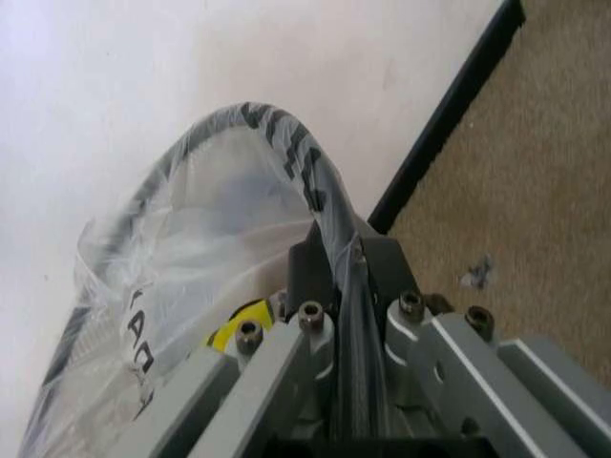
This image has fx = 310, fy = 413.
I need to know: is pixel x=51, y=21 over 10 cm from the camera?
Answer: Yep
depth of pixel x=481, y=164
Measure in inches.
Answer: I'd estimate 18.2 in.
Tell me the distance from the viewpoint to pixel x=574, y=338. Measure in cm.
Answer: Roughly 34.0 cm.
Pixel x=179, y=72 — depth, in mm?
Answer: Pixel x=179, y=72 sits about 327 mm away.
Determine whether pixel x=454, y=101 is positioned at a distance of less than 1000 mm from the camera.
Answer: Yep
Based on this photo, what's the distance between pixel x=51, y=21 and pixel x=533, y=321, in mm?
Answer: It's about 556 mm.
